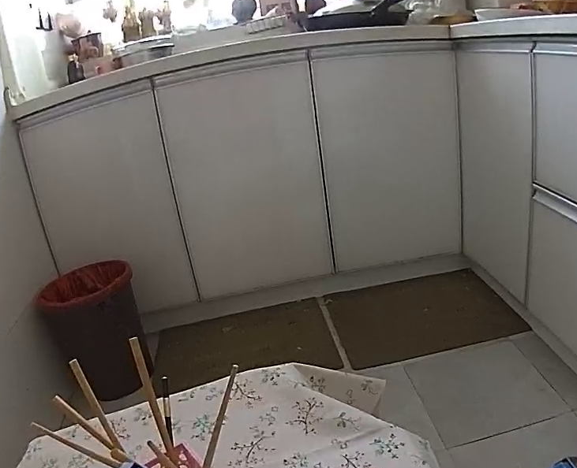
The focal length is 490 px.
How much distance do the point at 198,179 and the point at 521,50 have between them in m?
0.853

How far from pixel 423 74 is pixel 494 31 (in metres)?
0.299

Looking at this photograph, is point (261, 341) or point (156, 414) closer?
point (156, 414)

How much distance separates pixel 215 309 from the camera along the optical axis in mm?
1436

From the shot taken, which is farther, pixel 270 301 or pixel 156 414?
pixel 270 301

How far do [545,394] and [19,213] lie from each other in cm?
135.0

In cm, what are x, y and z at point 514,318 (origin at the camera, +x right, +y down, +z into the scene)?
(60.8, 21.5, 120.1)

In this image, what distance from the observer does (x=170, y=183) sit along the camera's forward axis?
1.284 meters

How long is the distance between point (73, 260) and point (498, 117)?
119.6 cm

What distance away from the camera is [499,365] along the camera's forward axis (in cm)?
103.5

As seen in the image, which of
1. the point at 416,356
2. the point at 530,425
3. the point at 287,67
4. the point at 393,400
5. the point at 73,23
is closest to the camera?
the point at 530,425

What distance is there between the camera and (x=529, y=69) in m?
0.902

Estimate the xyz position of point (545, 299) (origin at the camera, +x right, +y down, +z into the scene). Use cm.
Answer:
(58.3, 13.3, 99.5)

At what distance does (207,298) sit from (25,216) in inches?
22.99

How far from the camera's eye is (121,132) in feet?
4.007

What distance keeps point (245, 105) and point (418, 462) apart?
98.5cm

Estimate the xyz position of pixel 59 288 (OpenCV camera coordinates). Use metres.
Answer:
(-0.619, 0.120, 1.205)

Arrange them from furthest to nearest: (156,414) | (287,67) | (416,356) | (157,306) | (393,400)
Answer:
(157,306) → (287,67) → (416,356) → (393,400) → (156,414)

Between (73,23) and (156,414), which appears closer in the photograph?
(156,414)

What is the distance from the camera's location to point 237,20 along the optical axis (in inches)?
66.97

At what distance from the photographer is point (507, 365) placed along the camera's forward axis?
1023 millimetres

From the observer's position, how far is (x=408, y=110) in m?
1.285

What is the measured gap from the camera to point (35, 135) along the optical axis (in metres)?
1.188
